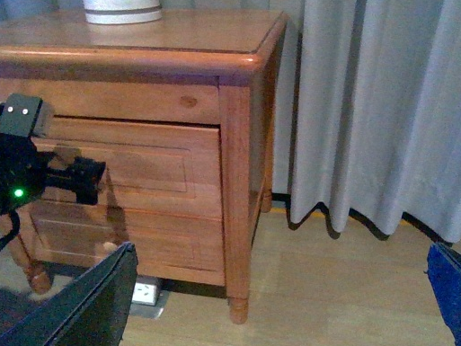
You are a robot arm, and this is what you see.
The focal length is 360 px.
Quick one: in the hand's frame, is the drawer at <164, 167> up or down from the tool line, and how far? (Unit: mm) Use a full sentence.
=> For the arm to point straight at the drawer at <164, 167>, its up/down shift in the gripper frame is 170 millimetres down.
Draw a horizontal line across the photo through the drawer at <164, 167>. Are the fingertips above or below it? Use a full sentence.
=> The fingertips appear below the drawer at <164, 167> in the photo.
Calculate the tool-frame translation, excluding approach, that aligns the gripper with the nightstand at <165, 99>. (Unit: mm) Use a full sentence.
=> To center the nightstand at <165, 99> on the tool axis, the gripper moves 114 millimetres left and 69 millimetres down.
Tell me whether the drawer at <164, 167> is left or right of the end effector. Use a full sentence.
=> To bring the tool in line with the drawer at <164, 167>, nudge it left.
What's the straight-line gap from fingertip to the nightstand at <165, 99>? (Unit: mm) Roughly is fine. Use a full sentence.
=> The distance separating the nightstand at <165, 99> from the fingertips is 375 millimetres.
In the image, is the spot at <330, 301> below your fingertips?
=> Yes.
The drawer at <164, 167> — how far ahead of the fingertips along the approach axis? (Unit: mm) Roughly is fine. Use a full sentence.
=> Depth-wise, along the approach, the drawer at <164, 167> lies in front of the fingers by 361 millimetres.
